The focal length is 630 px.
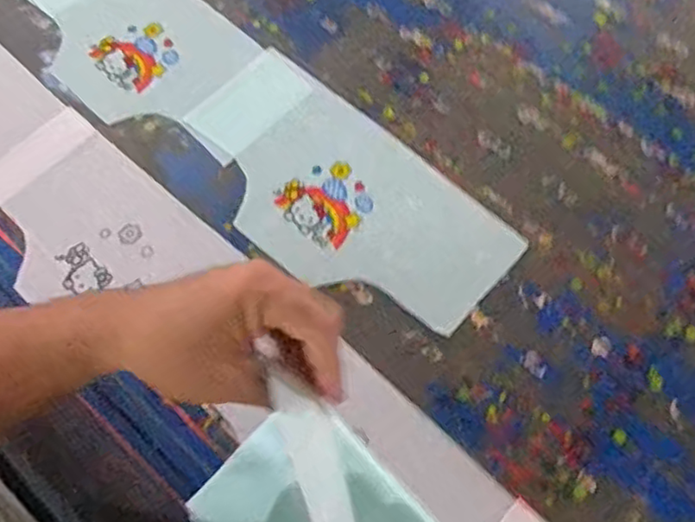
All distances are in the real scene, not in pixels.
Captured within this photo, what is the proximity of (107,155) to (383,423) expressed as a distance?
35.3cm

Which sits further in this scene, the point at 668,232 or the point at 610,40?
the point at 610,40

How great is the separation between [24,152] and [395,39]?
0.381 m

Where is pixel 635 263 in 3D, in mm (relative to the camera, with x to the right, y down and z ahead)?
(257, 2, 563)

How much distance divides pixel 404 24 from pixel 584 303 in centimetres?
33.8

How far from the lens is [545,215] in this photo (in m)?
0.578

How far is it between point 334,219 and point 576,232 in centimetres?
22.0

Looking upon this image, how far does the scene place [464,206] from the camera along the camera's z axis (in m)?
0.584

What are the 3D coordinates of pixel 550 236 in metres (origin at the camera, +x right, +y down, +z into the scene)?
(0.183, -0.022, 0.571)

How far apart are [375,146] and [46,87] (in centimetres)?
32.8

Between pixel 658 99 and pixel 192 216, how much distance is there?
0.472m

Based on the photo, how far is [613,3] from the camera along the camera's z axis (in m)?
0.681

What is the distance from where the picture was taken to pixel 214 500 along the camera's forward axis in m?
0.480

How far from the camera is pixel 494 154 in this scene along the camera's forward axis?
1.993 ft

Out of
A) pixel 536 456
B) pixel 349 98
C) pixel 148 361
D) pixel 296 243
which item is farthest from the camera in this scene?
pixel 349 98

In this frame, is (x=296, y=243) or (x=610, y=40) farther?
(x=610, y=40)

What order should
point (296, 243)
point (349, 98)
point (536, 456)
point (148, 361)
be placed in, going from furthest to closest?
point (349, 98) → point (296, 243) → point (536, 456) → point (148, 361)

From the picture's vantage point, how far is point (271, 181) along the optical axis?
0.586m

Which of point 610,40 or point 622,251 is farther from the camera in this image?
point 610,40

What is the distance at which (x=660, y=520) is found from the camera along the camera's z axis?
482 millimetres

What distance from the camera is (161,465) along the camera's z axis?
484 millimetres

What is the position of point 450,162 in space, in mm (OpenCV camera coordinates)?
(98, -95, 604)

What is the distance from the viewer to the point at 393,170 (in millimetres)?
594
